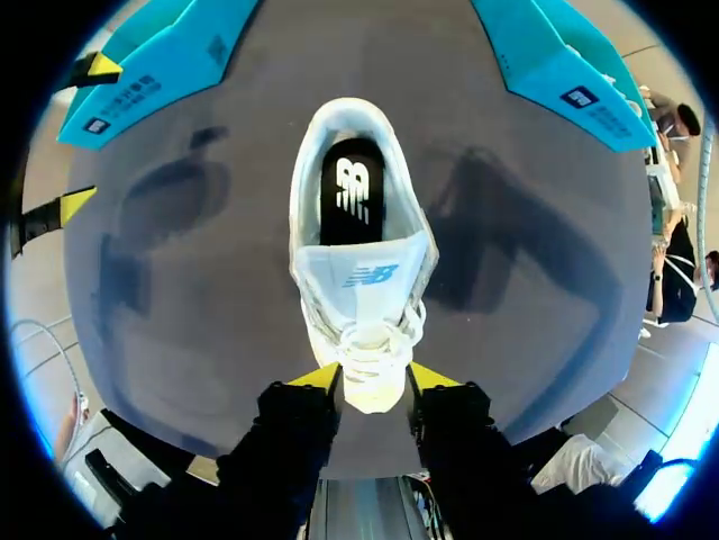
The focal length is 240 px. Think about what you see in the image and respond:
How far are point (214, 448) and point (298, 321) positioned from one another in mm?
348

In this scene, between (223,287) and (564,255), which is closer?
(223,287)

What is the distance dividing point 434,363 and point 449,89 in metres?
0.357

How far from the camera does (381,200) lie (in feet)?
0.641

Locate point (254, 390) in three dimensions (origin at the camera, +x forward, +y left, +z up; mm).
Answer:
(263, 163, -154)

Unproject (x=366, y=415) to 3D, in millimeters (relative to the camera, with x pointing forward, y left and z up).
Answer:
(284, 11, -190)

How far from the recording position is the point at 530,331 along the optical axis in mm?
292

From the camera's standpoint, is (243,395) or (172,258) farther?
(243,395)

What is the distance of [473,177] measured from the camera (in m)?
0.246

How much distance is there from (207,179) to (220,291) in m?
0.137

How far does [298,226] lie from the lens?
15.6 centimetres

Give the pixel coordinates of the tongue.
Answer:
[364,272]

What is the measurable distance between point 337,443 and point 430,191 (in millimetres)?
368

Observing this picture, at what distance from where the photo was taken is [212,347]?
0.247 meters

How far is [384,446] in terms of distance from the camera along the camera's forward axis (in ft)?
0.982

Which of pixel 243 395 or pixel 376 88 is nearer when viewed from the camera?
pixel 376 88

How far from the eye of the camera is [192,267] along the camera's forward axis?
22.8 centimetres

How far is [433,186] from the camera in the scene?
0.244 metres
